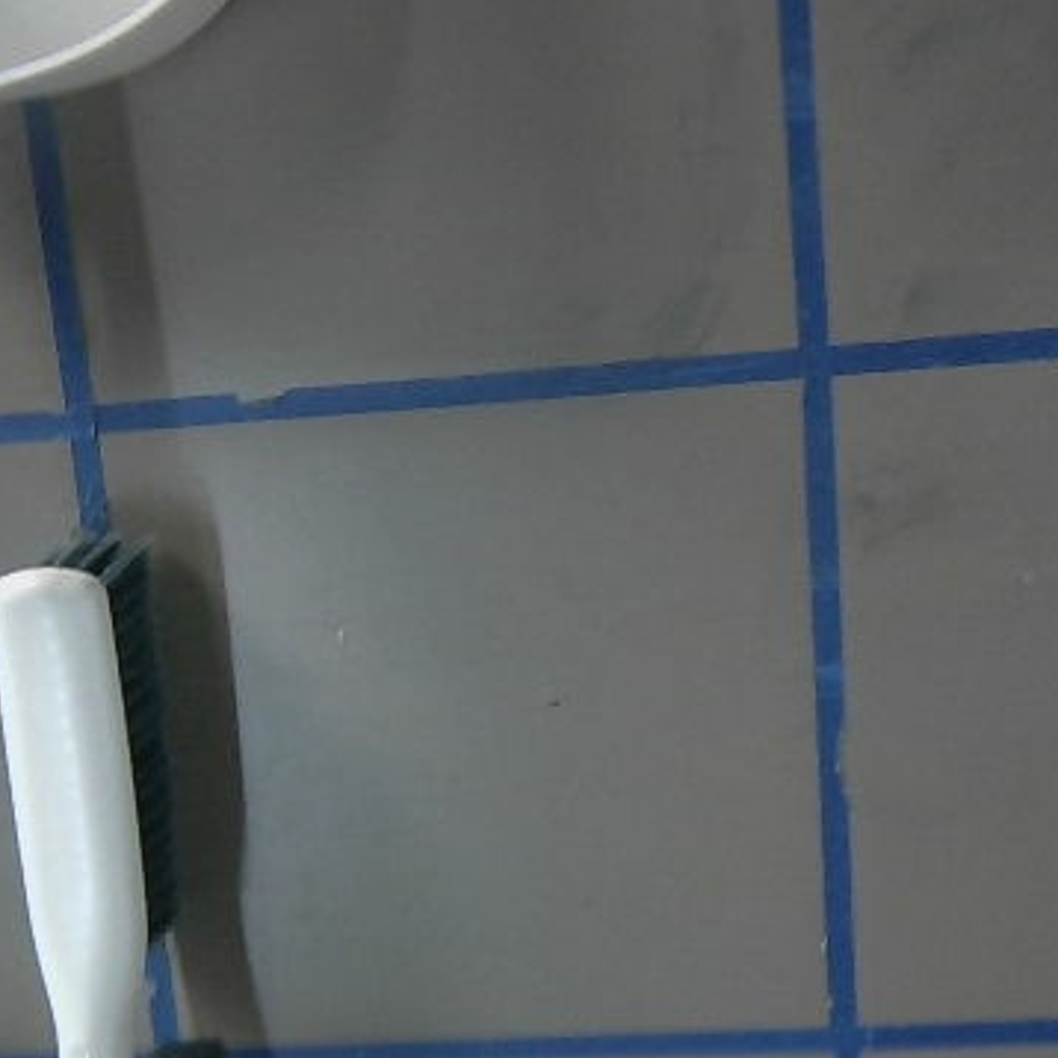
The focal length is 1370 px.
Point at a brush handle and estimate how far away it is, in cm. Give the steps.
Position in the image: (48, 616)
Endpoints: (23, 883), (141, 869)
Span in the image = sqrt((141 - 23)^2 + (883 - 869)^2) = 119 px
True span ≈ 3.6 cm
Distance from the camera = focal length * true span / span in the image = 1370 * 3.6 / 119 = 41.4 cm
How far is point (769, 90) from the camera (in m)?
0.43
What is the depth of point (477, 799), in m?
0.47
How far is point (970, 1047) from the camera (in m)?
0.48
